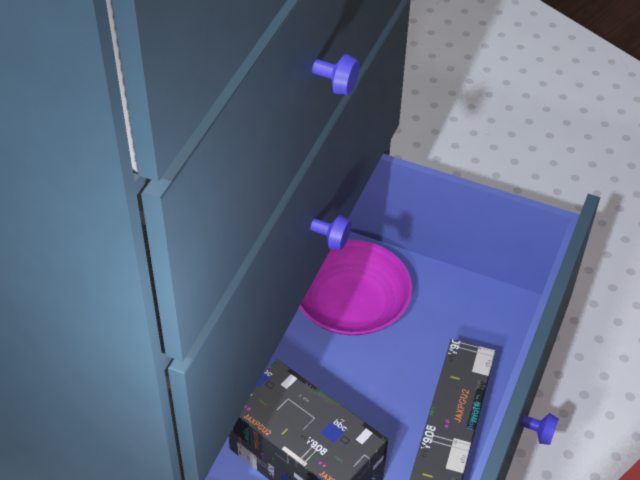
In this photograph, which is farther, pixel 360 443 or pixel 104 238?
pixel 360 443

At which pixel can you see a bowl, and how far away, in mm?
(358,290), 1183 mm

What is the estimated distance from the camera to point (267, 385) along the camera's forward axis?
1028 mm

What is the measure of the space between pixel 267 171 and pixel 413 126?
611mm

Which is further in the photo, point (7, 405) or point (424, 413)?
point (424, 413)

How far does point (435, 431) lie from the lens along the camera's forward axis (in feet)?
3.41

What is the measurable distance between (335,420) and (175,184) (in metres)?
0.43

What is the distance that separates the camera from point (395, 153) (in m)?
1.33

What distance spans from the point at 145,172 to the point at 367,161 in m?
0.45

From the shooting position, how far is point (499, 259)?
3.857 ft

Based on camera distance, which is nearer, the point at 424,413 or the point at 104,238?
the point at 104,238

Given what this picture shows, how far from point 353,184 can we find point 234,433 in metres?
0.24

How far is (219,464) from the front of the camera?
105.8 centimetres

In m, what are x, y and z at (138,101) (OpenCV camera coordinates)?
(-0.088, -0.067, 0.566)

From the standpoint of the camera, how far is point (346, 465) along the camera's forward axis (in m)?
0.98

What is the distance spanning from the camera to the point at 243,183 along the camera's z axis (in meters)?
0.73

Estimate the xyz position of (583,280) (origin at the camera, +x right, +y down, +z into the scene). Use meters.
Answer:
(0.275, 0.042, 1.217)

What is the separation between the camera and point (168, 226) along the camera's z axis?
0.64 m
